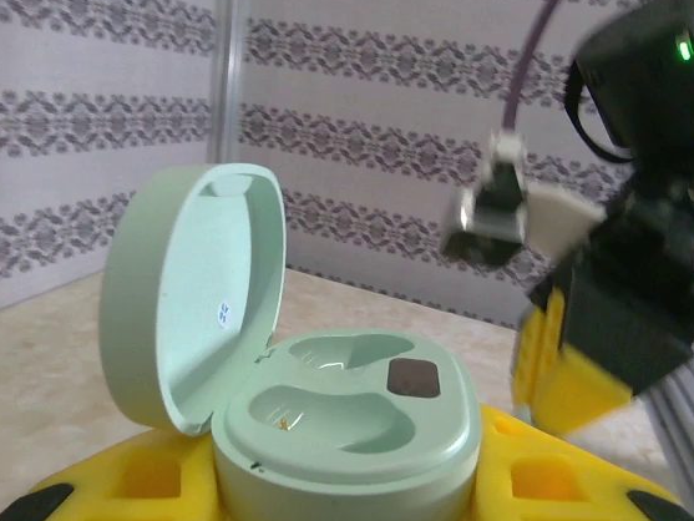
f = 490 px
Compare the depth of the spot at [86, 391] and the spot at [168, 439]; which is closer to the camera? the spot at [168, 439]
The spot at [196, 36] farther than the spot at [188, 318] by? 668 mm
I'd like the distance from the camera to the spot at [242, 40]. 800 mm
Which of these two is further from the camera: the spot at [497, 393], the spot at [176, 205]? the spot at [497, 393]
